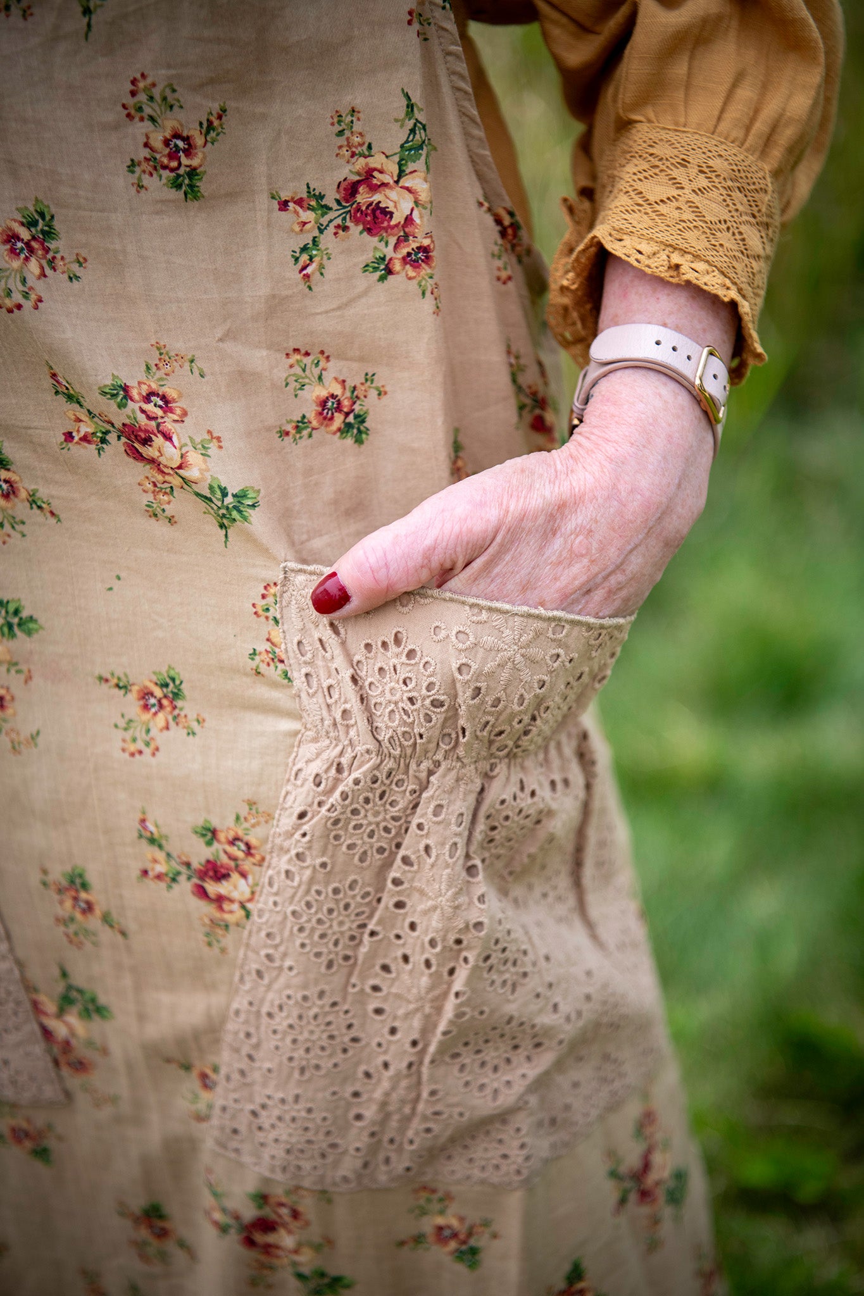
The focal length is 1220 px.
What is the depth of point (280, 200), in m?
0.465
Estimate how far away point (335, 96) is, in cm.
46.1
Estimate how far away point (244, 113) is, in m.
0.459
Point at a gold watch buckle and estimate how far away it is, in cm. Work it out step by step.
Location: (704, 390)
Edge pixels: (704, 347), (715, 425)
Apparent size = √((715 - 704)² + (425 - 347)²) = 79 px
Real size ≈ 3.1 cm
Distance from the camera = focal length · real size / apparent size = 1220 · 3.1 / 79 = 47.9 cm
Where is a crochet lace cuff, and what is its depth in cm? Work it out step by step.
Location: (670, 230)
Edge pixels: (550, 276), (773, 191)
Apparent size = √((773 - 550)² + (276 - 191)²) = 239 px
Real size ≈ 9.5 cm
Distance from the camera = focal length · real size / apparent size = 1220 · 9.5 / 239 = 48.5 cm
